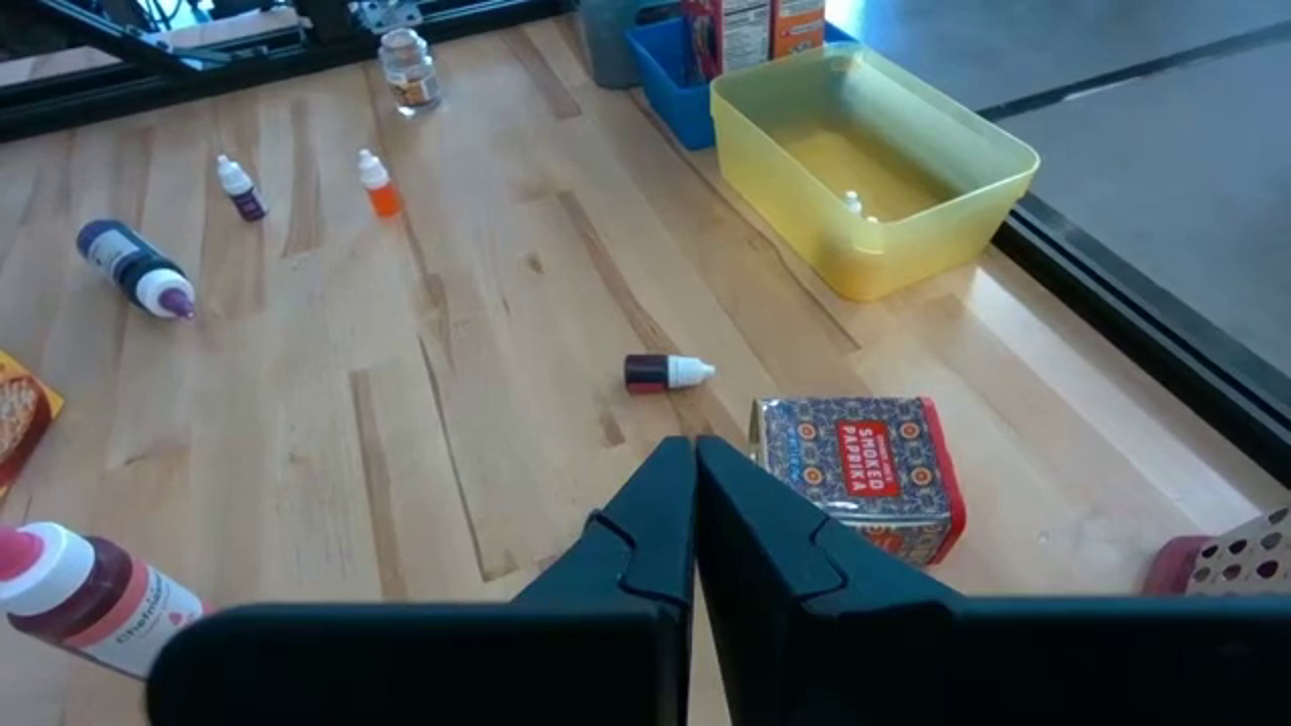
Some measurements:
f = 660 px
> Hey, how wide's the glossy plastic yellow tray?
approximately 20.7 cm
